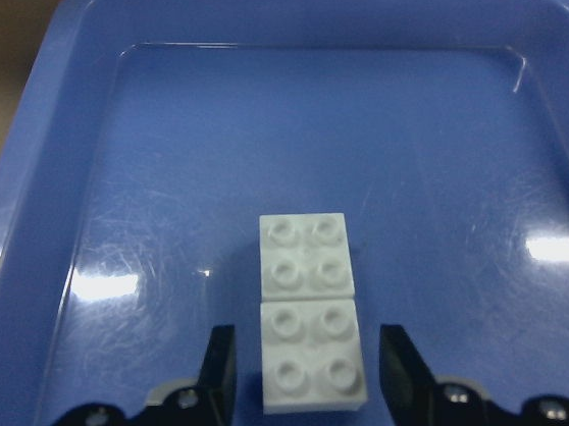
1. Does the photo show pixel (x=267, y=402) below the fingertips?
yes
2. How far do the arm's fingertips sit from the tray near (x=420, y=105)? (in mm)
approximately 137 mm
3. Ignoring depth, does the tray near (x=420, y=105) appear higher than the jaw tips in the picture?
yes
